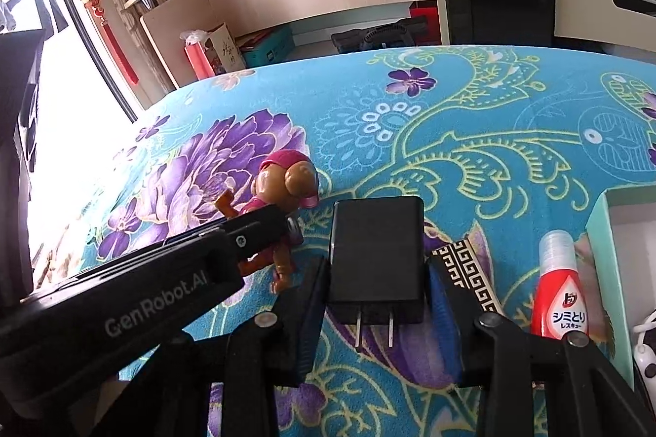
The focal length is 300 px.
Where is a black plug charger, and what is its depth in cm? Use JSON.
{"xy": [375, 246], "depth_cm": 11.6}
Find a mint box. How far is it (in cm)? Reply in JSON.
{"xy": [598, 222], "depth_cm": 11.9}
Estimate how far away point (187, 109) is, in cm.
34.9
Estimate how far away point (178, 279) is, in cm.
5.5
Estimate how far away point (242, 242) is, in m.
0.115
